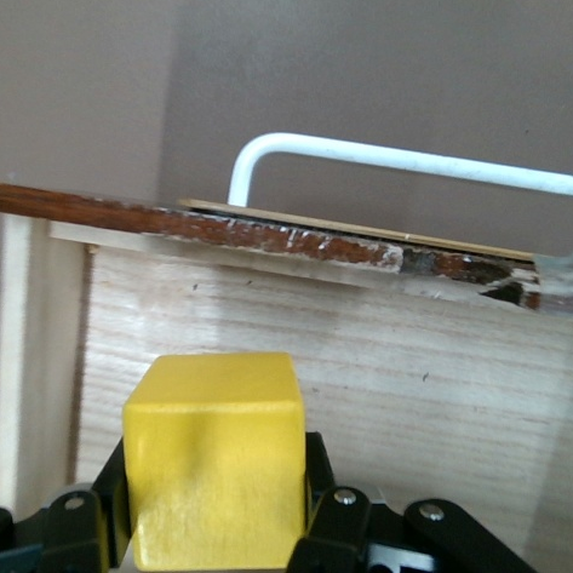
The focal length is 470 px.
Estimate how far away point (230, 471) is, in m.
0.124
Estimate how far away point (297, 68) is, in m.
0.298
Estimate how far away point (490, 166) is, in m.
0.193
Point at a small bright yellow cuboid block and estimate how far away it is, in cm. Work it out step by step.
Location: (213, 422)
Opposite edges: (127, 464), (305, 459)
Span in the image = √((305 − 127)² + (464 − 459)²) = 178 px
Physical span ≈ 4.8 cm
Distance from the camera = focal length × physical span / span in the image = 470 × 4.8 / 178 = 12.7 cm
